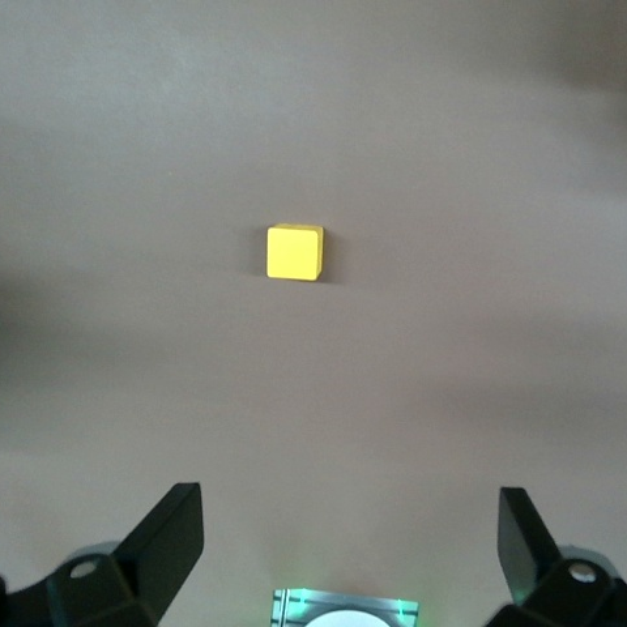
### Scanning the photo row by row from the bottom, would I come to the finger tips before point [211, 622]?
No.

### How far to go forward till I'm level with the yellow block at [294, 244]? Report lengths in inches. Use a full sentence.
The approach depth from the fingertips to the yellow block at [294, 244] is about 13.5 inches.

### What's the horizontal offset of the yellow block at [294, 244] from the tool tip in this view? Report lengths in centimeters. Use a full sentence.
The lateral move that lines the hand up with the yellow block at [294, 244] is 7.8 centimeters to the left.

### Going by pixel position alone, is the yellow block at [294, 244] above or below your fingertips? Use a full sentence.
In the photo, the yellow block at [294, 244] is above the fingertips.

